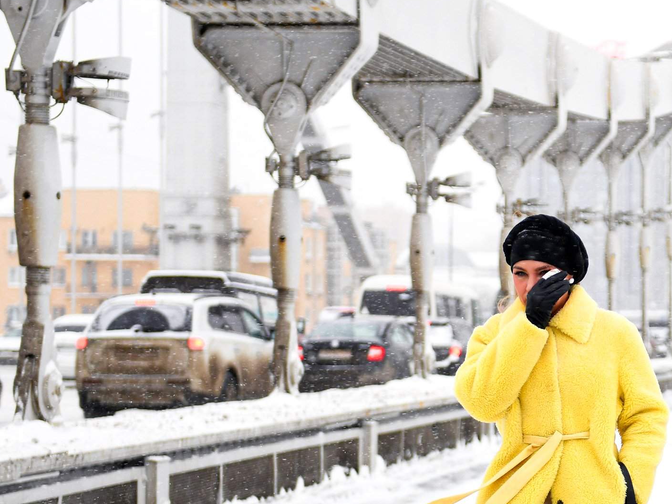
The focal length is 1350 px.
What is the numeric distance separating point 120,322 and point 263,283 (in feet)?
54.5

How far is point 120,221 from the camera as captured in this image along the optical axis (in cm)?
6174

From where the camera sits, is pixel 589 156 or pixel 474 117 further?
pixel 589 156

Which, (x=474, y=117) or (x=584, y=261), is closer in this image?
(x=584, y=261)

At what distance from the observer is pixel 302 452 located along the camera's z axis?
10630 millimetres

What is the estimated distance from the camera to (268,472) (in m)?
10.1

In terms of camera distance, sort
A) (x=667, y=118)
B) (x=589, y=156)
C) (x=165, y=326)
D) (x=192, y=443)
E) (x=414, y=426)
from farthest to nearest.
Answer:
(x=667, y=118) > (x=589, y=156) > (x=165, y=326) > (x=414, y=426) > (x=192, y=443)

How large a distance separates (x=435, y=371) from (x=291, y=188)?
12.9 m

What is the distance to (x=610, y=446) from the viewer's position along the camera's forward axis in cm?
352

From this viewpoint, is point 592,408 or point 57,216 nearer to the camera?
point 592,408

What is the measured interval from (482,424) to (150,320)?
4.15m

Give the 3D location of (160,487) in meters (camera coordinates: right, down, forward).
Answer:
(-1.06, 1.43, 8.24)

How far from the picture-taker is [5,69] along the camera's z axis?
28.5 ft

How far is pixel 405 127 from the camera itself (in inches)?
751

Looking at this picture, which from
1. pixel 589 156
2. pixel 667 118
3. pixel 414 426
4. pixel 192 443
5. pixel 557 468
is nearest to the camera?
pixel 557 468

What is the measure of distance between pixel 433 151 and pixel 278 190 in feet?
18.0

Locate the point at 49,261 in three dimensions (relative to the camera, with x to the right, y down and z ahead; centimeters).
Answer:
(-184, 6, 874)

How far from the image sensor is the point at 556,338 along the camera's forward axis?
354 cm

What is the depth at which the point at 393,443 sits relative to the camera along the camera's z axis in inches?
499

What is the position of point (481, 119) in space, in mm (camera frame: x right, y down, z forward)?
(2594, -2357, 23991)

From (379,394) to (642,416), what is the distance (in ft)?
32.3

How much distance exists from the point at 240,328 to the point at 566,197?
50.7 feet

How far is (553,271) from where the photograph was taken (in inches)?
139
